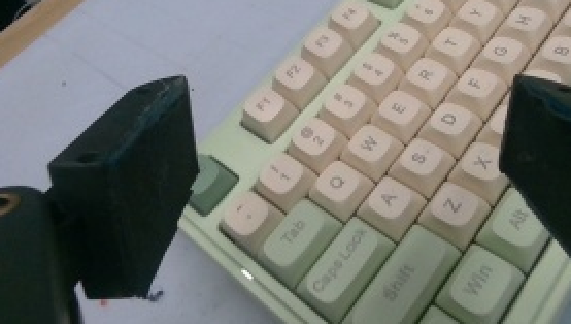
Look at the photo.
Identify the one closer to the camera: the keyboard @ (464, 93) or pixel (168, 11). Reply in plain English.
Between the keyboard @ (464, 93) and pixel (168, 11), the lens is nearest to the keyboard @ (464, 93).
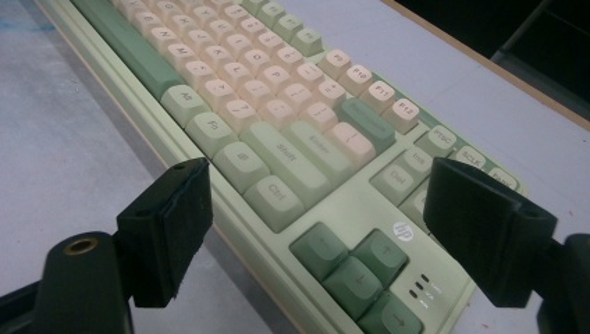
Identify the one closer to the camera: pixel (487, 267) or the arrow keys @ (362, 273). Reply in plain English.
Between pixel (487, 267) and the arrow keys @ (362, 273), the lens is nearest to pixel (487, 267).
